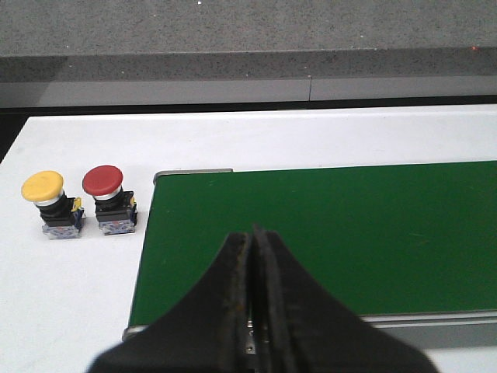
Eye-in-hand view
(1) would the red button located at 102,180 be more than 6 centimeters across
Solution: no
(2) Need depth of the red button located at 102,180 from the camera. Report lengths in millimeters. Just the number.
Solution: 374
